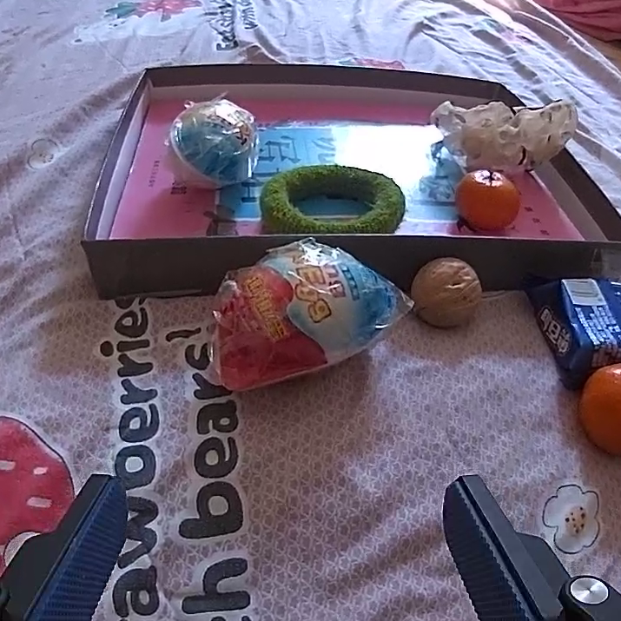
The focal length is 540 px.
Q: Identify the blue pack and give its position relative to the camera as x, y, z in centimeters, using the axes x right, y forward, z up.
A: (14.5, 22.9, 1.0)
